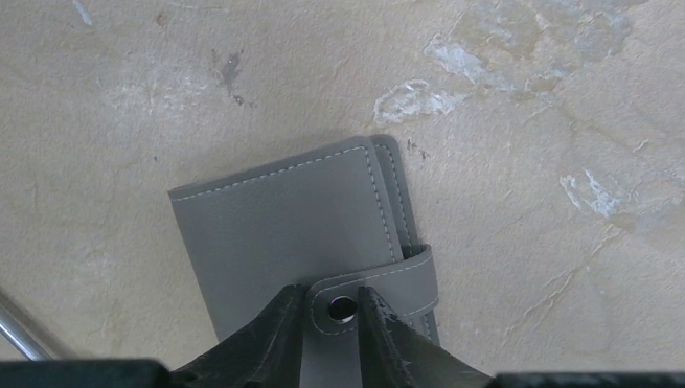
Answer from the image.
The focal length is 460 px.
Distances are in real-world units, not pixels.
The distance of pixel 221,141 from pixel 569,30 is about 5.0 in.
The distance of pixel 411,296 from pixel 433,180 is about 1.7 in.
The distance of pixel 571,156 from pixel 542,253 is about 1.5 in.
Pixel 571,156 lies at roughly 6.6 in from the camera.
